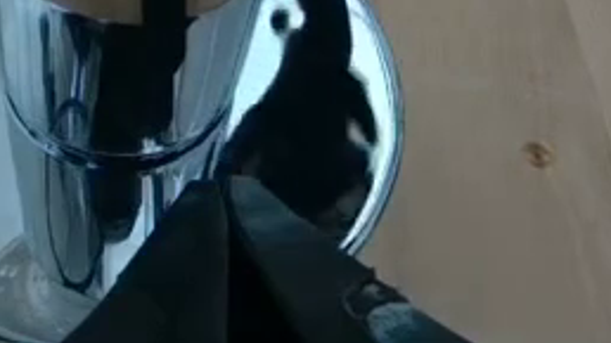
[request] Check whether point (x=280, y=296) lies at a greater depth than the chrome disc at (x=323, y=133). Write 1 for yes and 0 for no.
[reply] 0
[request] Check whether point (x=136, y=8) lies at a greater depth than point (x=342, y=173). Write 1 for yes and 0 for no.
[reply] 0
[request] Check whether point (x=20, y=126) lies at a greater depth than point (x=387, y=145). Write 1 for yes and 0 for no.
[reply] 0
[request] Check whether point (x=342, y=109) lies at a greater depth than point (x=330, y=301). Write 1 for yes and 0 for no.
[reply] 1
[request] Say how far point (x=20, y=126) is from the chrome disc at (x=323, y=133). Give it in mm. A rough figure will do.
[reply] 50
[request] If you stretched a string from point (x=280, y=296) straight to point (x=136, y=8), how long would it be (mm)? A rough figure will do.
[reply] 38
